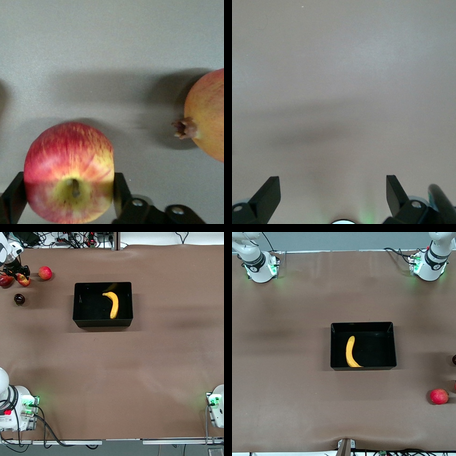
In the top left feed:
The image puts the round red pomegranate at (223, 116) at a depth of 0.133 m.
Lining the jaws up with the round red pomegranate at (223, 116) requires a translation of 0.101 m right and 0.061 m up.
